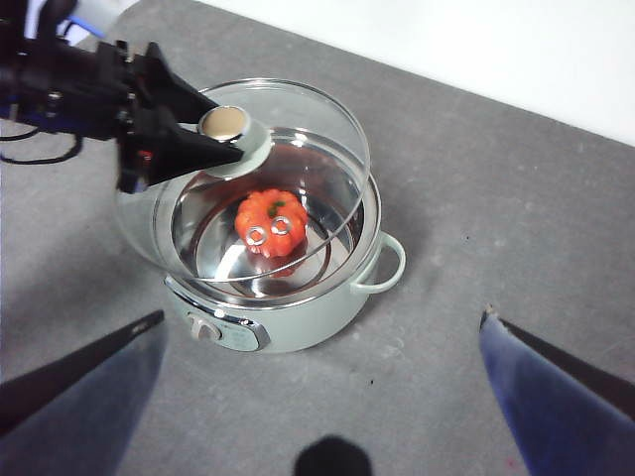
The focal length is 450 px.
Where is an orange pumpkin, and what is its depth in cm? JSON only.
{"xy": [270, 222], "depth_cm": 48.5}
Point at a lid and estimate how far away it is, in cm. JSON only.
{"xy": [301, 174], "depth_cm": 52.7}
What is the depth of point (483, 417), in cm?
47.8
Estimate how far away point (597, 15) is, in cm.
58.7
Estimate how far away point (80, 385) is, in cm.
8.8
